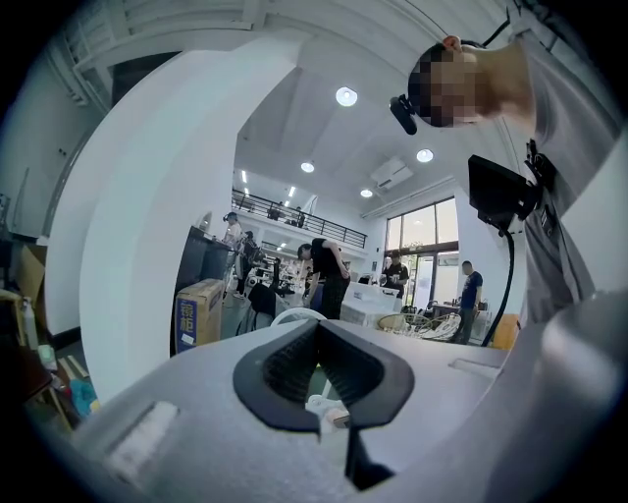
- How far is it from the point at (353, 178) over to the point at (328, 145) (meters)?
- Approx. 1.74 meters
- Depth reading at the point at (371, 301) (meters)?
- Approx. 1.56 meters
- Find out if the point at (328, 145) is farther than 4 meters from the camera
- Yes
- what depth is the point at (216, 199) at
Answer in meters.
- Approx. 2.37 meters
- Tell me by how much the point at (202, 225) is farther from the camera than the point at (192, 332). Answer in meters.
- Approx. 1.52 meters
- Camera distance of the point at (353, 178) (meters)?
- Approx. 5.89 meters
